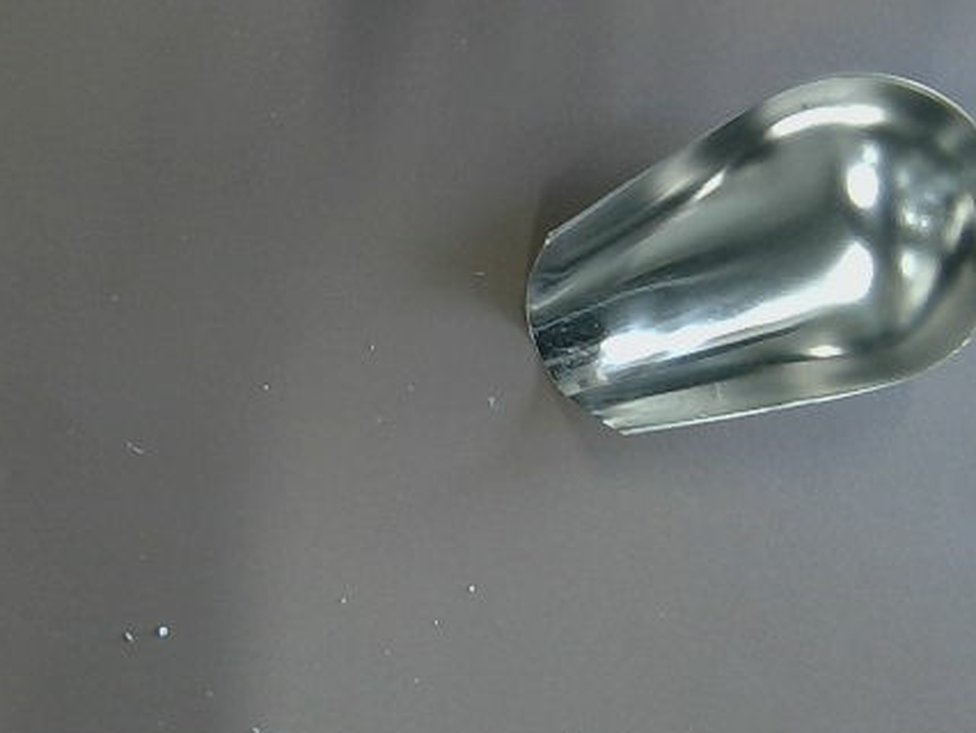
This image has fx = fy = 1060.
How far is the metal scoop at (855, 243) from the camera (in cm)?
33.5
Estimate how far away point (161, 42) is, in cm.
35.0
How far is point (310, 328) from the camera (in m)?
0.353
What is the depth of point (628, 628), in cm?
36.0
